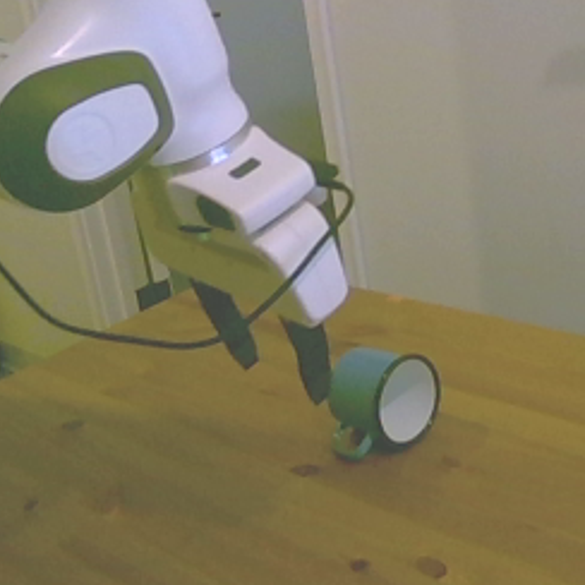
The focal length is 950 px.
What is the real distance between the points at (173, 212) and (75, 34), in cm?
13.9
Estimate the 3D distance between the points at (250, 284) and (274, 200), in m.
0.089
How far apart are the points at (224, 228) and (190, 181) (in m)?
0.038
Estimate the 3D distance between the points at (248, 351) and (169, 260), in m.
0.100
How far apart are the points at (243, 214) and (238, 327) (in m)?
0.197
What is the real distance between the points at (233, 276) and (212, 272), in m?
0.028
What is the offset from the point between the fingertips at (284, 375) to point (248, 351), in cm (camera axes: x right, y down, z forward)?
-3.1, -1.4, 2.3
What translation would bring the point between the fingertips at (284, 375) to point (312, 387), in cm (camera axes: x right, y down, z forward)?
2.6, -0.2, -4.6
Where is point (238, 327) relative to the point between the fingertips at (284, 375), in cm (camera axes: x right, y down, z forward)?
-3.7, -3.5, 1.2
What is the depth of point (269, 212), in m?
0.597
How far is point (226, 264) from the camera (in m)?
0.671
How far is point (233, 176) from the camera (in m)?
0.613
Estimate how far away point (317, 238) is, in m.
0.618
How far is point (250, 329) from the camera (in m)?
0.766
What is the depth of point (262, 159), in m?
0.626
